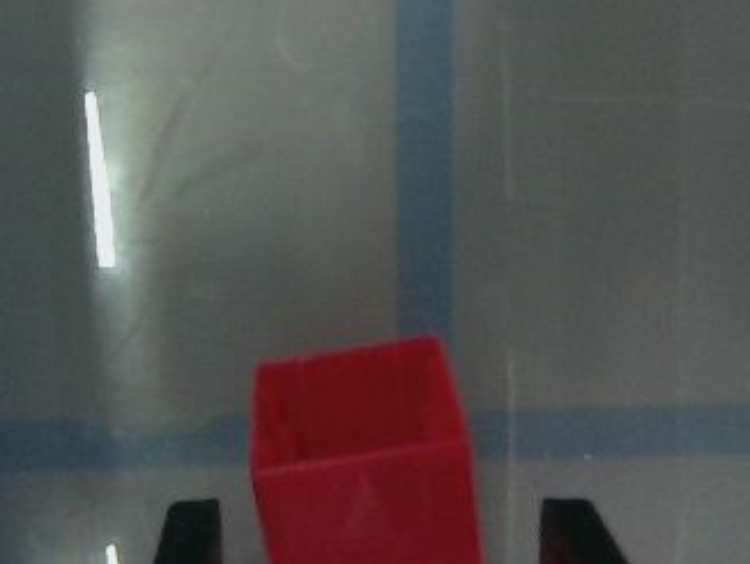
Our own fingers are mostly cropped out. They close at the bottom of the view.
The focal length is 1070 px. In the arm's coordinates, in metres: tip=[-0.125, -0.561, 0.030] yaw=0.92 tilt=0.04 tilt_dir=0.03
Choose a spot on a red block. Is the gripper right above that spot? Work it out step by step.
Red block: pixel (362, 532)
Where the gripper would land: (378, 559)
Gap right in the picture ≈ -0.003 m
Gap up in the picture ≈ 0.008 m
Picture right, in the arm's axes = (cos(yaw), sin(yaw)) = (cos(0.92), sin(0.92)) = (0.606, 0.796)
Picture up, in the arm's axes = (-sin(yaw), cos(yaw)) = (-0.796, 0.606)
Move = gap right × picture right + gap up × picture up = -0.003 × (0.606, 0.796) + 0.008 × (-0.796, 0.606) = (-0.008, 0.002) m
Goal = tip + move = (-0.125, -0.561) + (-0.008, 0.002) = (-0.133, -0.559) m
Length of the move = √((-0.008)² + 0.002²) = 0.008 m
Lined up (within 0.02 m)? 0.008 < 0.02, so yes
